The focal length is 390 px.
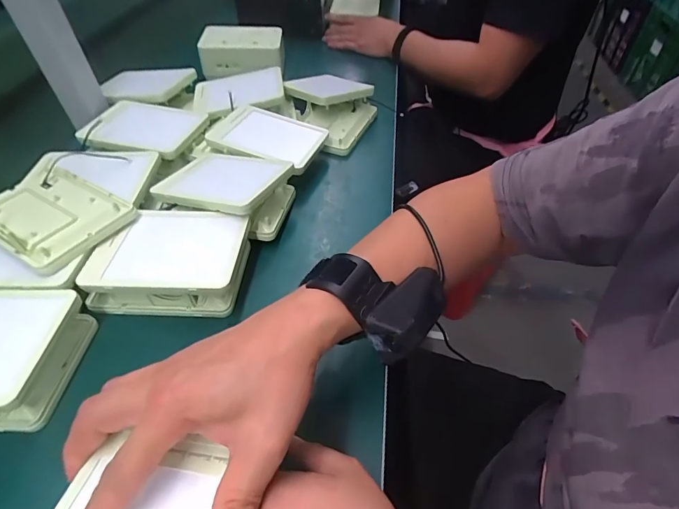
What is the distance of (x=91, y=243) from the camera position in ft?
1.236

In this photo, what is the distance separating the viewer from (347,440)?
14.06 inches

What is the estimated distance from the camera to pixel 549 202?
276mm

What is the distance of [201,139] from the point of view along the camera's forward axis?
0.539 meters

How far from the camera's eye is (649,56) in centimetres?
189.9

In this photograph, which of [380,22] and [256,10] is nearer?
[380,22]

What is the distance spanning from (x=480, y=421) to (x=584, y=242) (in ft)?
0.818

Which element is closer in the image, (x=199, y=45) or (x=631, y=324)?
(x=631, y=324)

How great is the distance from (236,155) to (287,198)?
3.53 inches

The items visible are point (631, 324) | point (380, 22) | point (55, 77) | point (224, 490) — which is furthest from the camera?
point (380, 22)

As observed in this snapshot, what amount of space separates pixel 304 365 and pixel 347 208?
0.294m

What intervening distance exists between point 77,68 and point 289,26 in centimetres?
48.0

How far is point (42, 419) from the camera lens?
1.038 ft

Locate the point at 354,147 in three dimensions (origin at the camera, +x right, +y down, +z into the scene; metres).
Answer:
(0.023, -0.154, 0.567)

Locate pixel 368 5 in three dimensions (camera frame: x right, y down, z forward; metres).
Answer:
(0.070, -0.576, 0.907)

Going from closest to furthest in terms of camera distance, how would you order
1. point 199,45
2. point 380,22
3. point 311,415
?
point 311,415
point 199,45
point 380,22

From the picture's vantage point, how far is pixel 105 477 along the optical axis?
0.201 m

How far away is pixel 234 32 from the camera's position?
2.341 ft

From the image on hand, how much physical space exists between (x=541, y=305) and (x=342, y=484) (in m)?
1.093

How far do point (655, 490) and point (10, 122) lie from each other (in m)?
1.205

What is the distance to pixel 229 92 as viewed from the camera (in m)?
0.569

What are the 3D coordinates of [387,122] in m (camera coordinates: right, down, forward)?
(0.080, -0.215, 0.636)

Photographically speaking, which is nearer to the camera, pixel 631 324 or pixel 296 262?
pixel 631 324
